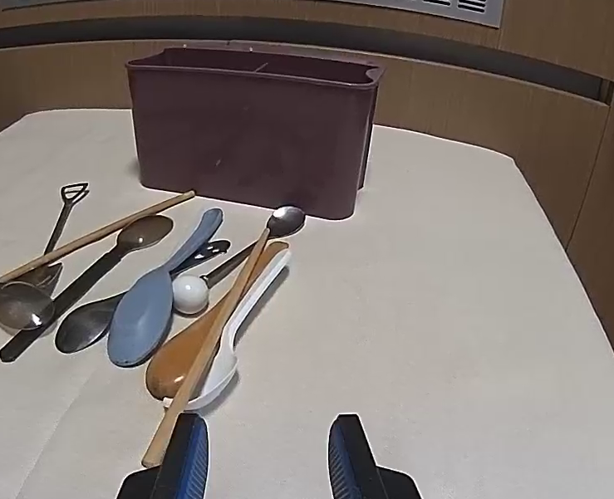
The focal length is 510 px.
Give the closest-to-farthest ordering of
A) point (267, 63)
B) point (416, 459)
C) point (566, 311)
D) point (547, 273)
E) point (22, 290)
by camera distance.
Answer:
point (416, 459) → point (22, 290) → point (566, 311) → point (547, 273) → point (267, 63)

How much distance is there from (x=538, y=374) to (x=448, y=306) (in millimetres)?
71

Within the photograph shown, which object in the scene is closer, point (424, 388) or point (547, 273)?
point (424, 388)

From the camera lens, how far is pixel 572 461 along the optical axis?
0.691 ft

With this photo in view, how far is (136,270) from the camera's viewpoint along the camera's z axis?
0.311 meters

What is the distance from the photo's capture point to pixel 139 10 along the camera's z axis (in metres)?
0.522

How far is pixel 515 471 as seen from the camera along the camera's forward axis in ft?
0.675

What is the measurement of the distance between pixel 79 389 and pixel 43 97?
19.99 inches

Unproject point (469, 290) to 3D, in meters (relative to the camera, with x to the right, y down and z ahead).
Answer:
(0.106, 0.025, 0.322)

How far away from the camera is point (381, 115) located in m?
0.562

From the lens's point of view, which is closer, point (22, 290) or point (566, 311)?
point (22, 290)

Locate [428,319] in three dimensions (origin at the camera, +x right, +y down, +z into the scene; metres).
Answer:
(0.072, 0.040, 0.294)

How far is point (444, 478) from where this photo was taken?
0.661 ft

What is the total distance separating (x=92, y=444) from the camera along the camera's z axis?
0.198 meters

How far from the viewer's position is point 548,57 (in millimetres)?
497

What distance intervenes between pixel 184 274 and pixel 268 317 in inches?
2.57

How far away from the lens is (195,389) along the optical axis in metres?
0.216

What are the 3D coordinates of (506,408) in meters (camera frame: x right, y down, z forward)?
(0.103, 0.078, 0.239)

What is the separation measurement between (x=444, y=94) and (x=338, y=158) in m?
0.243

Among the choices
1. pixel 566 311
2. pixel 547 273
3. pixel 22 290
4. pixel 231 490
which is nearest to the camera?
pixel 231 490

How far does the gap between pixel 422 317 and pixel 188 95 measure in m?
0.226

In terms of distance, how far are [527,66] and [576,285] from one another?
0.293m

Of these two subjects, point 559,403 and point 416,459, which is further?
point 559,403
